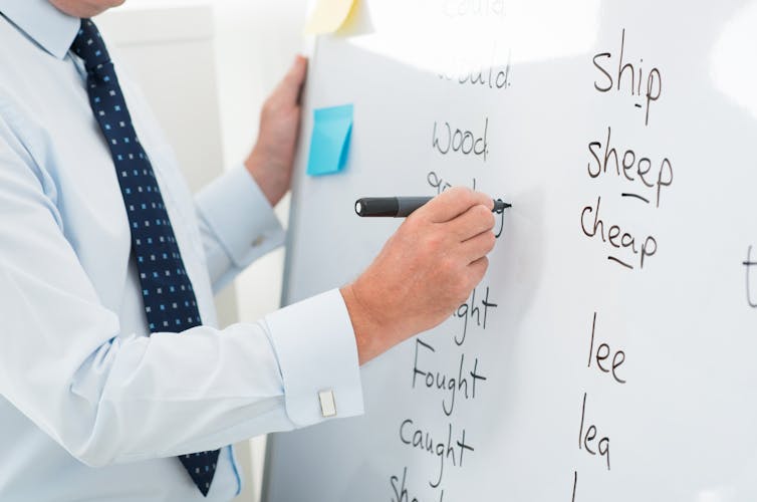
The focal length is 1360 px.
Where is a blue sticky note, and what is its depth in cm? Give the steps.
Pixel: (329, 140)
Endpoints: (319, 175), (338, 106)
Size in the image = √((338 − 319)² + (175 − 106)²) = 72 px
Physical size ≈ 7.4 cm
Distance from the camera = focal length × physical size ÷ size in the image = 1360 × 7.4 ÷ 72 = 139.8 cm
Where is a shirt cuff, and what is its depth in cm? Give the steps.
Pixel: (317, 358)
Endpoints: (307, 299), (326, 419)
Size in the image = √((326 − 307)² + (419 − 299)²) = 121 px
Physical size ≈ 10.5 cm
Distance from the camera = focal length × physical size ÷ size in the image = 1360 × 10.5 ÷ 121 = 118.0 cm
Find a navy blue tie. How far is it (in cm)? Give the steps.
Pixel: (144, 216)
Endpoints: (87, 19), (208, 489)
Size in the image = √((208 − 87)² + (489 − 19)²) = 485 px
Physical size ≈ 46.5 cm
Distance from the camera = focal length × physical size ÷ size in the image = 1360 × 46.5 ÷ 485 = 130.4 cm
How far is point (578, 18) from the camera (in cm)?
111.9
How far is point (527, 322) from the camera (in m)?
1.162
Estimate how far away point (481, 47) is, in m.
1.210
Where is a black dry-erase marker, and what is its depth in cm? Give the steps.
Pixel: (401, 205)
Endpoints: (354, 207), (511, 205)
Size in the image = √((511 − 354)² + (207 − 205)²) = 157 px
Physical size ≈ 13.6 cm
Distance from the camera = focal length × physical size ÷ size in the image = 1360 × 13.6 ÷ 157 = 117.8 cm
